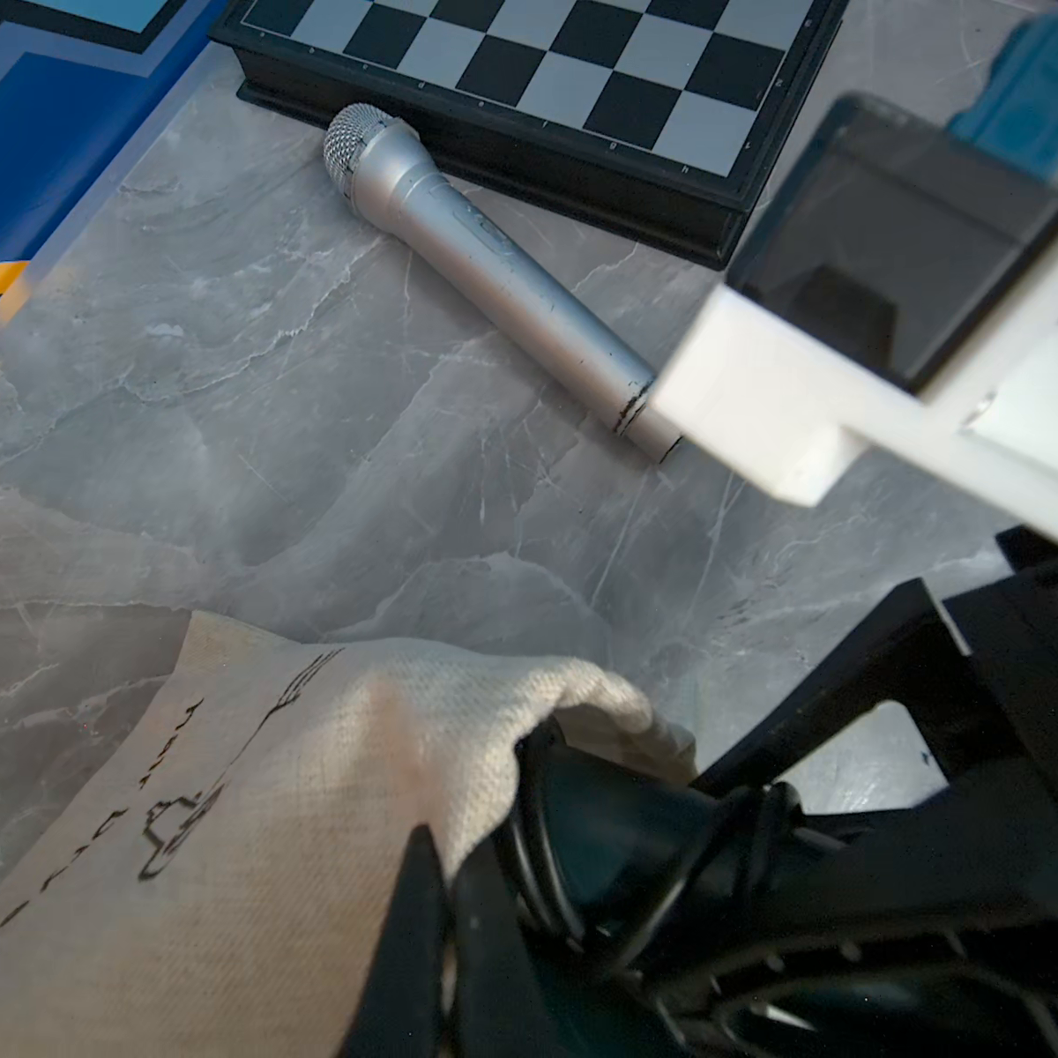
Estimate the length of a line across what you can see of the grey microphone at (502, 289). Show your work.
Real size ≈ 22.8 cm
Edge pixels: (333, 119), (666, 453)
Apparent size = sqrt((666 - 333)^2 + (453 - 119)^2) = 472 px
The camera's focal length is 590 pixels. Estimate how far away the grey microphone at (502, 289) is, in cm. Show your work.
Depth = focal length * real size / apparent size = 590 * 22.8 / 472 = 28.5 cm
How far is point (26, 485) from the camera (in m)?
0.330
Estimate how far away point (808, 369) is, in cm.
8.2
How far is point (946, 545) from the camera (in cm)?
25.1
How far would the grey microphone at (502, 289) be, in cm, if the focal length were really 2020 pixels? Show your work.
Depth = focal length * real size / apparent size = 2020 * 22.8 / 472 = 97.6 cm
